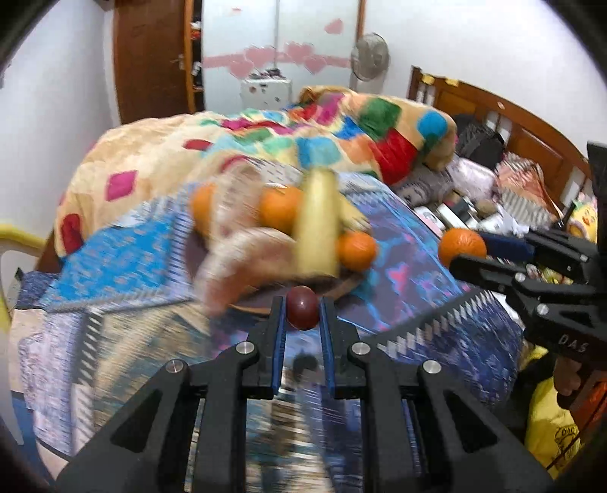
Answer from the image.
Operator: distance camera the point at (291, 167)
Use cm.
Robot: ~47.3 centimetres
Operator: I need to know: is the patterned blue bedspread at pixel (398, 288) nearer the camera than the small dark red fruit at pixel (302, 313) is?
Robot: no
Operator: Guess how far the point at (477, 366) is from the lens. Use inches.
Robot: ~5.5 inches
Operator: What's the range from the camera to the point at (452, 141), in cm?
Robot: ~57.7 centimetres
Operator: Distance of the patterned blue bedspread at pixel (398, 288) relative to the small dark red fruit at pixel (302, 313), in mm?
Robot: ~133 millimetres
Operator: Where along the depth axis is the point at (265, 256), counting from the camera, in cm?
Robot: ~18.2 centimetres
